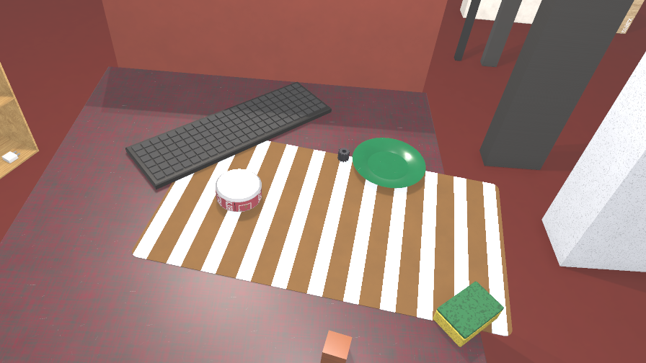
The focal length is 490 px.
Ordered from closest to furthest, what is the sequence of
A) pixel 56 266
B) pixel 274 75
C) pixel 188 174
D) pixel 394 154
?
pixel 56 266
pixel 188 174
pixel 394 154
pixel 274 75

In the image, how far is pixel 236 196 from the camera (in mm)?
873

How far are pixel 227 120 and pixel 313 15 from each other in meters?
0.34

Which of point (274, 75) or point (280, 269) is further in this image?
point (274, 75)

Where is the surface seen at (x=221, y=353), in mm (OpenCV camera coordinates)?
(-147, 250, 704)

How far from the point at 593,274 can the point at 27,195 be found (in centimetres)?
228.9

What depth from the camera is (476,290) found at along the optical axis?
0.78 m

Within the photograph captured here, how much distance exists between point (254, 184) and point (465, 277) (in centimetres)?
40.7

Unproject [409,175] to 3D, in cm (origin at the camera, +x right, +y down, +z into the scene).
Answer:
(17.5, -1.2, 99.1)

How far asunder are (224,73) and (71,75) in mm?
1690

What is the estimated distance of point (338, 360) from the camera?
27.01 inches

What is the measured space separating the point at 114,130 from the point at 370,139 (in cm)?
54.2

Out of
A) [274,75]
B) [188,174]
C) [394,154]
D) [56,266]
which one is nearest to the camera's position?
[56,266]

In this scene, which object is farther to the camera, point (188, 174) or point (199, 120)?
point (199, 120)

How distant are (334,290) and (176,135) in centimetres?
47.3

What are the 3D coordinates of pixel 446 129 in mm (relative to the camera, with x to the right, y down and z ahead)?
(637, -269, 2510)

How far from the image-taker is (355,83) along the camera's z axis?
1.30 m

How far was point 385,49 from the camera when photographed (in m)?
1.23

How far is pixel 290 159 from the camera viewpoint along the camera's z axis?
3.302ft

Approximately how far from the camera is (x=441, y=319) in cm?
75.1

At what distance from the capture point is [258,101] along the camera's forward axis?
1110 mm

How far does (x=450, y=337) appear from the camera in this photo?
74.9 centimetres
